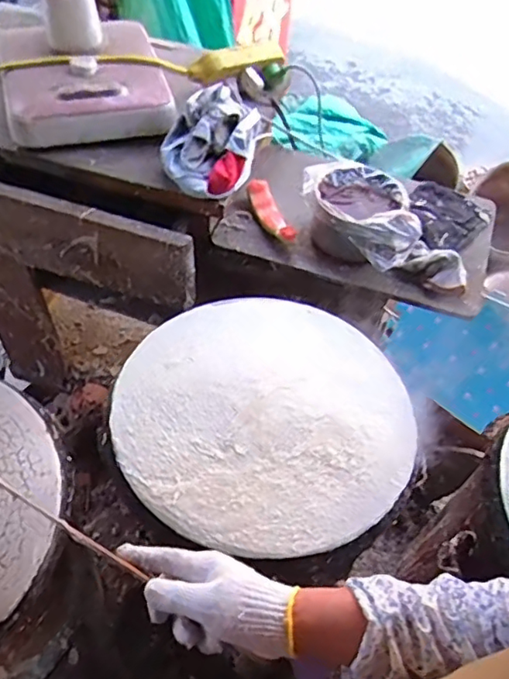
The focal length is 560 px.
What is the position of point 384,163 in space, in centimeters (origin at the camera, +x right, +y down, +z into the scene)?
(41.1, -55.1, 179.4)

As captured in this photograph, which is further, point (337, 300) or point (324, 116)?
point (324, 116)

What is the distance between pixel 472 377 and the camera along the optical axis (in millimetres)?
1515

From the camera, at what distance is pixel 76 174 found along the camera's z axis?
859 mm

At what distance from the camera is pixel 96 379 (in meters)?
1.392

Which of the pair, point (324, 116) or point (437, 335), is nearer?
point (437, 335)

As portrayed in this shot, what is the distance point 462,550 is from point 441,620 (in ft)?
1.023

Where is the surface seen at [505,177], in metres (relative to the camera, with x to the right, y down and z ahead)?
(0.834, -0.536, 1.880)

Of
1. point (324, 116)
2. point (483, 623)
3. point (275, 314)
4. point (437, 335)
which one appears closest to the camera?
point (483, 623)

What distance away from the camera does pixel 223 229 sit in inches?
36.32

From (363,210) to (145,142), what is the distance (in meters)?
0.360

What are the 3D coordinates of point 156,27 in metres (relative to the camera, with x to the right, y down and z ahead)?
(-0.259, -0.822, 1.538)

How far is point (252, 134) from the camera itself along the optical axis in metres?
0.863

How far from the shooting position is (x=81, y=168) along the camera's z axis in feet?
2.780

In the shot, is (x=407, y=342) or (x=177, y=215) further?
(x=407, y=342)

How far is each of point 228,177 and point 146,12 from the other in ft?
3.245

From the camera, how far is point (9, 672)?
2.089ft

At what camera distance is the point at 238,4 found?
165.6 cm

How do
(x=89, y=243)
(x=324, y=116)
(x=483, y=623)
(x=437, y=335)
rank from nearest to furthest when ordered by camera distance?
(x=483, y=623)
(x=89, y=243)
(x=437, y=335)
(x=324, y=116)

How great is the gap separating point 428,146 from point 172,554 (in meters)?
1.510

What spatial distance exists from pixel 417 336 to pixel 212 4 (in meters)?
1.002

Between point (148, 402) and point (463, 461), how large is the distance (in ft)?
2.872

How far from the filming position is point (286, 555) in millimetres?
585
